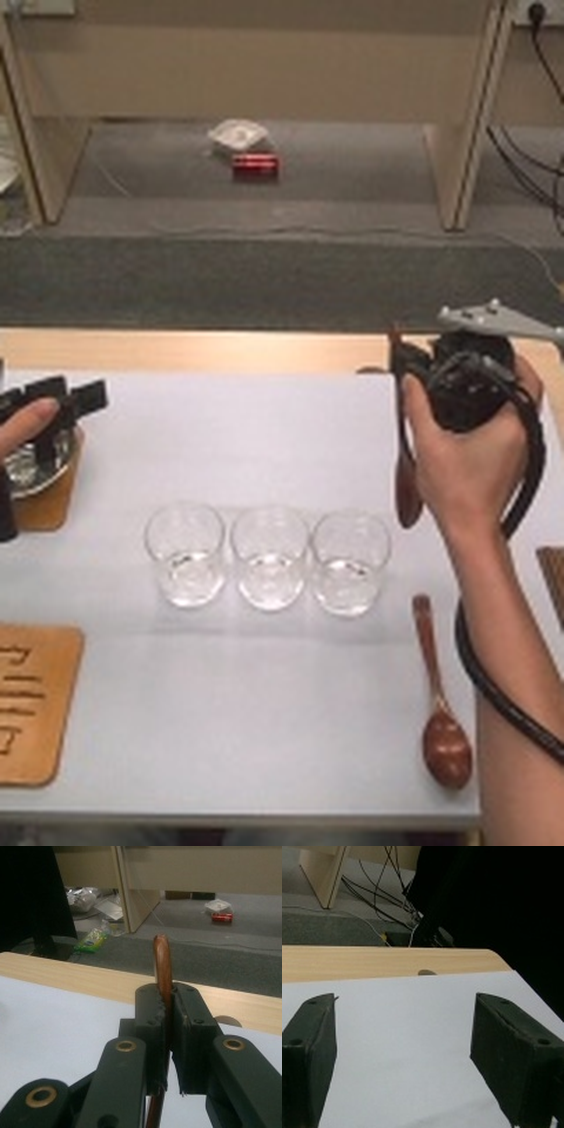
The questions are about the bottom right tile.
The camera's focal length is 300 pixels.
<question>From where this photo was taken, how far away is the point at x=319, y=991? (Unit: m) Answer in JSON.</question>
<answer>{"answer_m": 0.354}</answer>
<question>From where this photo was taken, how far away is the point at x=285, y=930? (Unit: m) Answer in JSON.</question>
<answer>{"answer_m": 1.459}</answer>
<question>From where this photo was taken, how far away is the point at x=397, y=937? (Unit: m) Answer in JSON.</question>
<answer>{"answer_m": 1.850}</answer>
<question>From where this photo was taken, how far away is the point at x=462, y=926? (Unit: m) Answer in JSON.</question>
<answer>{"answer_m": 1.675}</answer>
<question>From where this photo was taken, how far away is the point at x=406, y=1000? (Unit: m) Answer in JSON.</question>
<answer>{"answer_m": 0.417}</answer>
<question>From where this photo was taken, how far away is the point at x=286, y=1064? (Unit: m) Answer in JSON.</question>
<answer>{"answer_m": 0.065}</answer>
